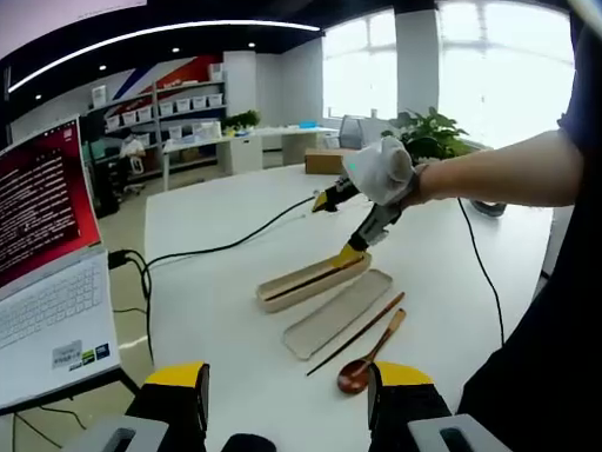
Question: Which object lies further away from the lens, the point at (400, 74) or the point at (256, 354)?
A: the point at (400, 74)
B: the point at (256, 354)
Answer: A

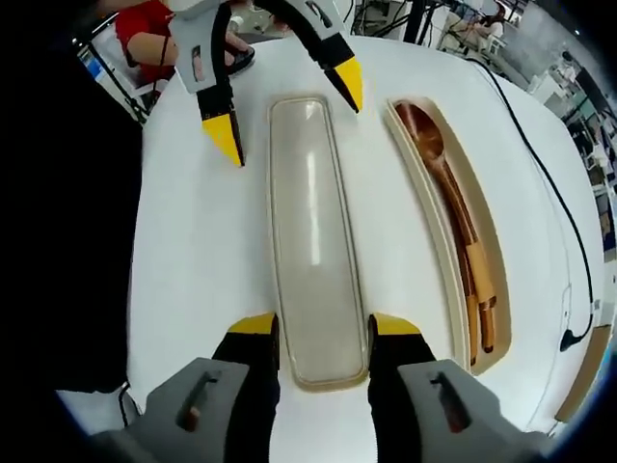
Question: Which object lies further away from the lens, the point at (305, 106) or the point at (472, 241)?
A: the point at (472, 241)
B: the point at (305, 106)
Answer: B

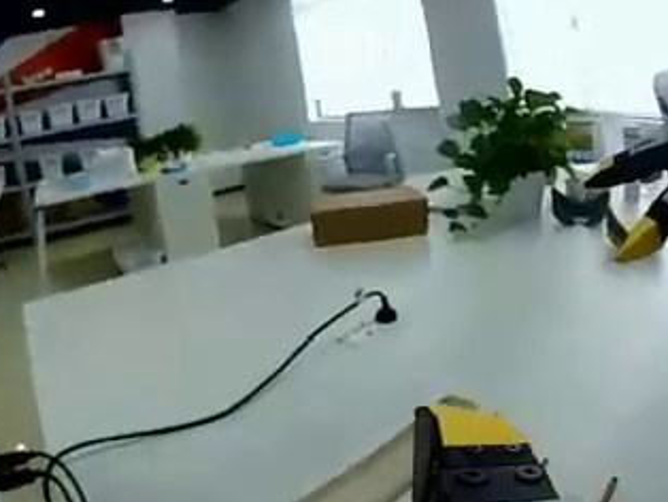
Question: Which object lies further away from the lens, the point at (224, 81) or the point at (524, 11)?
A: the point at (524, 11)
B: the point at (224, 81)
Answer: B

